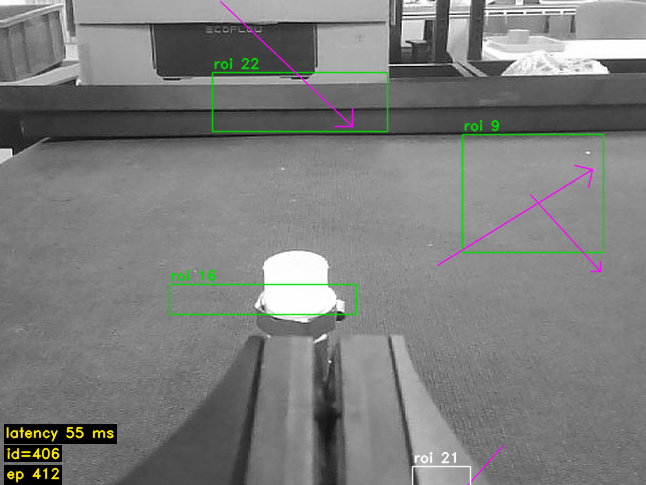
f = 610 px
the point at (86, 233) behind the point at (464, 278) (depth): 93 mm.
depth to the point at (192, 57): 876 mm.
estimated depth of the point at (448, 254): 520 mm.
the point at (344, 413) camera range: 86 mm.
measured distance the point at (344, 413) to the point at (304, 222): 507 mm.
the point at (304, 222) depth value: 590 mm.
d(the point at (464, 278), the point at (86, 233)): 346 mm.
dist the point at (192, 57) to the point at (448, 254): 540 mm.
